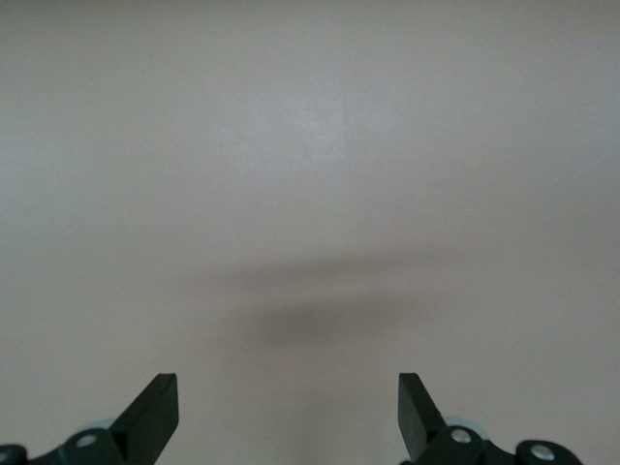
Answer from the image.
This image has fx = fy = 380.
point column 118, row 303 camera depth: 58.2 centimeters
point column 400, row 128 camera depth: 53.6 centimeters
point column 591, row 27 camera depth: 51.3 centimeters
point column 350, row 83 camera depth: 52.8 centimeters
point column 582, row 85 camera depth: 52.3 centimeters
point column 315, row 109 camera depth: 53.4 centimeters
